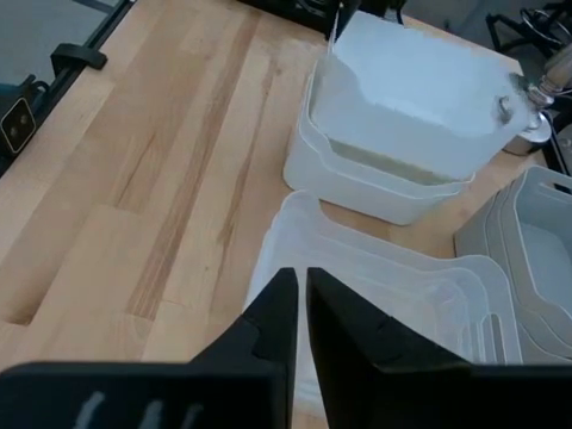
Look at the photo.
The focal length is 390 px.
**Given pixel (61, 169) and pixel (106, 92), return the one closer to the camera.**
Pixel (61, 169)

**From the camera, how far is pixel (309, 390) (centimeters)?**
33.6 centimeters

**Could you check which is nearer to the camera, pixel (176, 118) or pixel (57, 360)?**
Pixel (57, 360)

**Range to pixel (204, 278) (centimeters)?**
36.7 centimeters

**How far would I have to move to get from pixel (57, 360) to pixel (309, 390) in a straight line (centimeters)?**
20.8 centimeters

